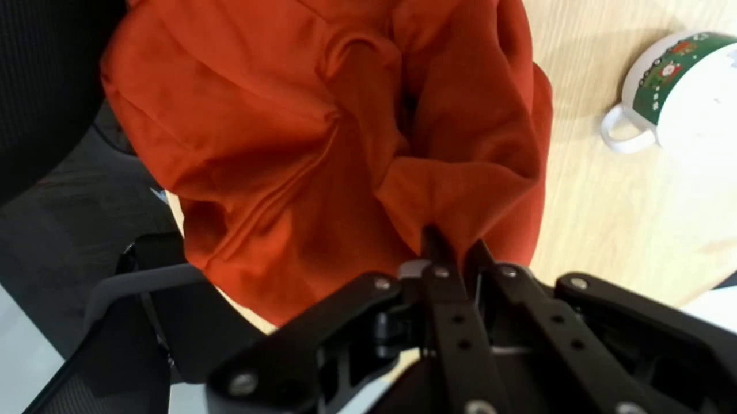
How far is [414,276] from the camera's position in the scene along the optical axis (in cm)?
13.6

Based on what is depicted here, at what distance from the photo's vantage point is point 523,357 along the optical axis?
0.094m

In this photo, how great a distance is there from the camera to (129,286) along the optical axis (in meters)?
0.648

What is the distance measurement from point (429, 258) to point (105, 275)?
1467mm

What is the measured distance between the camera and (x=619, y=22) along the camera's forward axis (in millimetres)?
435

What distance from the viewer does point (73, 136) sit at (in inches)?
17.62

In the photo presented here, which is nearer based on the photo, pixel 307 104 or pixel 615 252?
pixel 307 104

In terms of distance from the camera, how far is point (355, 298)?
0.113 metres

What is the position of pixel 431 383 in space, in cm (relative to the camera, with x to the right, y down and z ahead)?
(1.2, 3.5, 8.5)

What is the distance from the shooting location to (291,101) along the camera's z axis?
265 millimetres

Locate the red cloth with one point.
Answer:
(345, 149)

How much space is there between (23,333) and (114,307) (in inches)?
33.60

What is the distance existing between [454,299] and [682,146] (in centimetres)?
43.7

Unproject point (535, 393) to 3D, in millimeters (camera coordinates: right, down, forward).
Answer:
(33, 37, 84)

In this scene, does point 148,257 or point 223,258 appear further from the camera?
point 148,257

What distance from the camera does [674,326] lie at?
0.101m

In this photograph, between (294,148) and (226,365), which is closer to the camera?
(226,365)

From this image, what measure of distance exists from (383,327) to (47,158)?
1.451 feet
